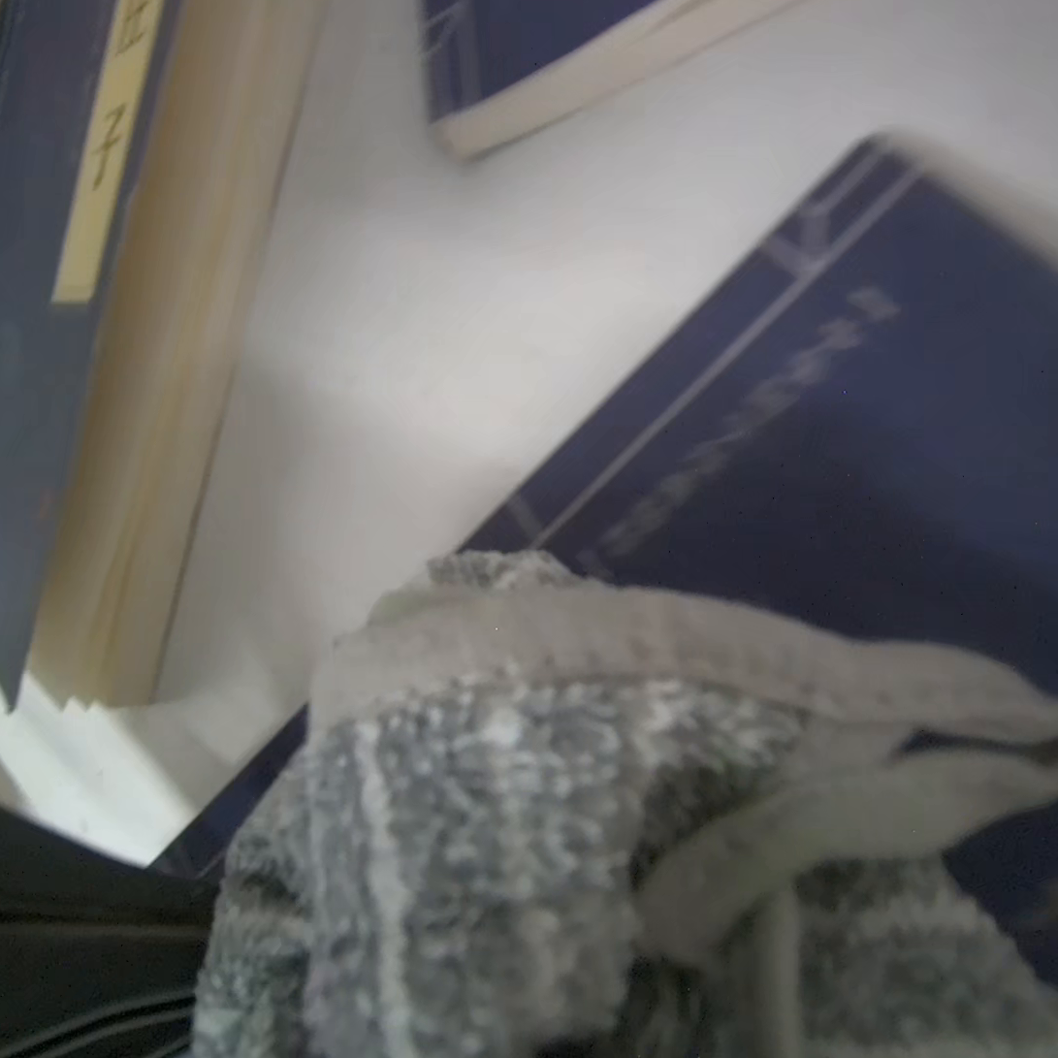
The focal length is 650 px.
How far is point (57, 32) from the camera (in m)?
0.162
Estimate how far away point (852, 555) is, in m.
0.082
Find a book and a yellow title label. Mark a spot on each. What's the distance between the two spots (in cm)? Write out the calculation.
Book: pixel (248, 33), depth ≈ 13.9 cm
Yellow title label: pixel (74, 268), depth ≈ 14.5 cm
Offset across the image ≈ 6.0 cm
Depth offset = 14.5 - 13.9 = 0.6 cm
Straight-line distance = √(offset across the image² + depth offset²) = √(6.0² + 0.6²) = 6.0 cm
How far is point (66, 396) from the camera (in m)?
0.142
